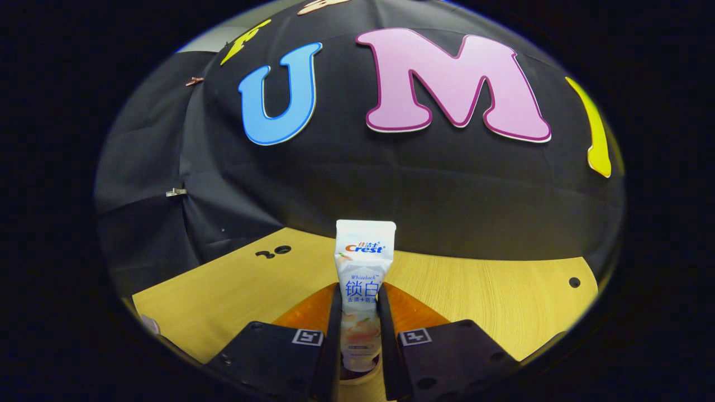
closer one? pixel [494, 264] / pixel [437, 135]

Pixel [437, 135].

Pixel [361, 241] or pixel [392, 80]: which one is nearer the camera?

Pixel [361, 241].

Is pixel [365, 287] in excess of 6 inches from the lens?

No.

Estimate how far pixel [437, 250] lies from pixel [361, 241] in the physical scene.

13.5 inches.

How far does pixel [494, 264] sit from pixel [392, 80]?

20.1 inches.

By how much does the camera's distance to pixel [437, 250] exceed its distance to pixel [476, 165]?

5.4 inches.

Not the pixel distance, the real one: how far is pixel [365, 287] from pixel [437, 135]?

11.4 inches.

